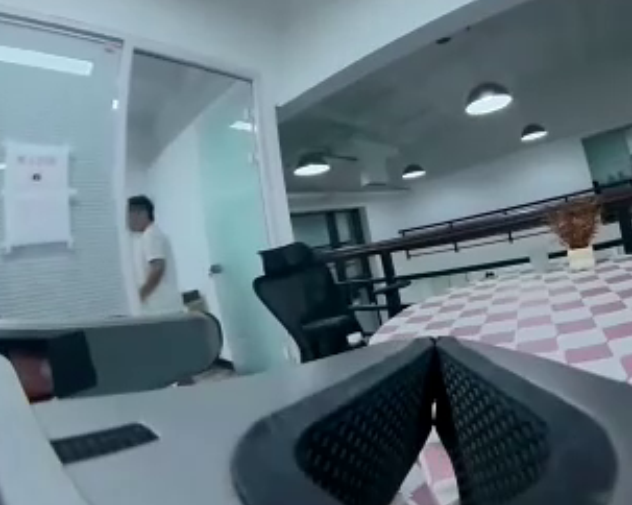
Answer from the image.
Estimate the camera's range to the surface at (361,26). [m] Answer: Approximately 1.70 meters.
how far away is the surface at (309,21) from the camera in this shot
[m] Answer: It's about 2.02 meters away.
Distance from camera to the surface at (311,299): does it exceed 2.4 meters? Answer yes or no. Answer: no
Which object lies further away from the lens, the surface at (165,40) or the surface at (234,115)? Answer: The surface at (234,115) lies farther out.
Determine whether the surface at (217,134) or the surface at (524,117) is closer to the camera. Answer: The surface at (217,134) is the nearer one.
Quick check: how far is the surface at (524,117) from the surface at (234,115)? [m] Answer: 4.87 meters
